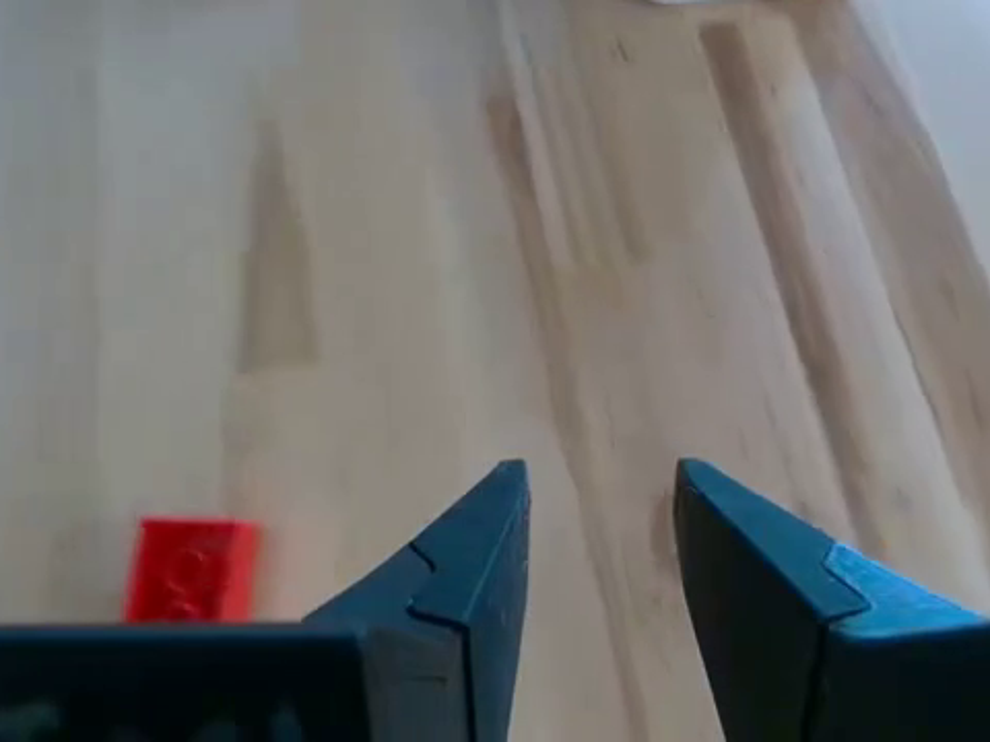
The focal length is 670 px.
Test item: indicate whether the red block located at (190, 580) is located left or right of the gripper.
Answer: left
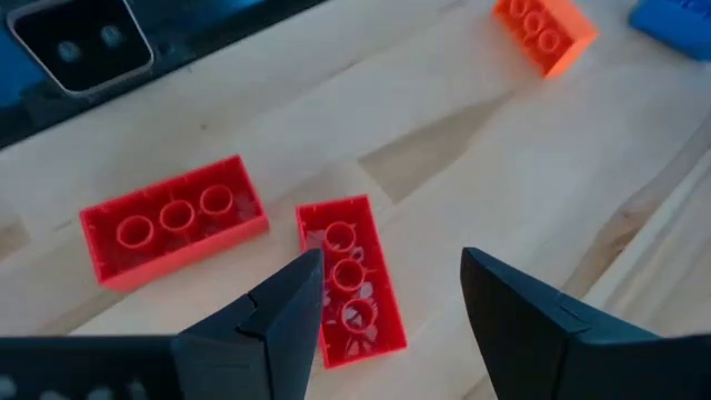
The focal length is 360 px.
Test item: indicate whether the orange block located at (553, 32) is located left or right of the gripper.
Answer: right
